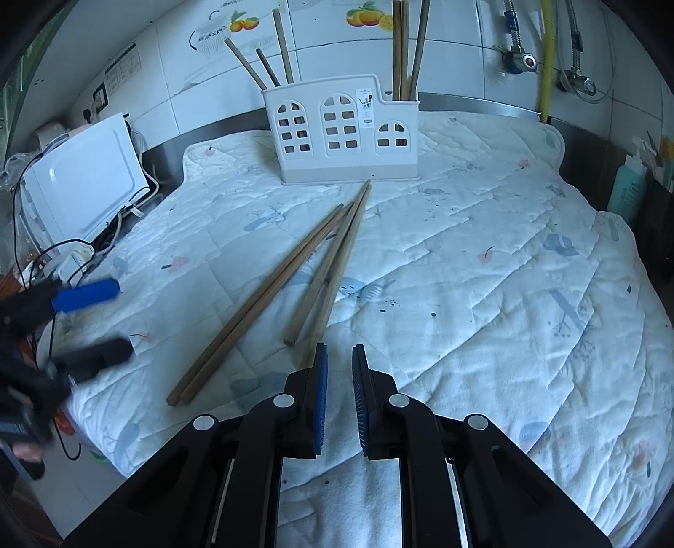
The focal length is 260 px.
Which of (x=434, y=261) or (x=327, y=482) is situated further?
(x=434, y=261)

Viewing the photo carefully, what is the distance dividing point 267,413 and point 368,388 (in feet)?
0.122

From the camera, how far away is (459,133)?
342 mm

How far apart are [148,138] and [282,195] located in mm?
544

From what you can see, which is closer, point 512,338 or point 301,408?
point 301,408

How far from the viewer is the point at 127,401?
0.126 m

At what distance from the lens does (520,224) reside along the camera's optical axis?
0.696 ft

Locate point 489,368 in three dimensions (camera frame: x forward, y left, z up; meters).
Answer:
(0.120, -0.084, -0.045)

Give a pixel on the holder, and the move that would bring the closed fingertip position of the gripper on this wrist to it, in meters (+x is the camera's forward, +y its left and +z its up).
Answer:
(341, 135), offset (0.149, -0.005, 0.222)

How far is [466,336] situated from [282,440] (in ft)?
0.389

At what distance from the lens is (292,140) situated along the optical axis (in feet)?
0.966

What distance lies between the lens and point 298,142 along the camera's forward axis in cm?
29.5

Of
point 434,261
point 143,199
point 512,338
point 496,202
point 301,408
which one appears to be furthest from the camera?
point 143,199

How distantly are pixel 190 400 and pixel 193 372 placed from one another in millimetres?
19

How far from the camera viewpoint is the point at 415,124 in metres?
0.258

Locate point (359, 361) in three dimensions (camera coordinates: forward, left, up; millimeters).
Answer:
(108, -10, -32)

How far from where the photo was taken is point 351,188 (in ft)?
0.986

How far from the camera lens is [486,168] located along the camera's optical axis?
32.9cm
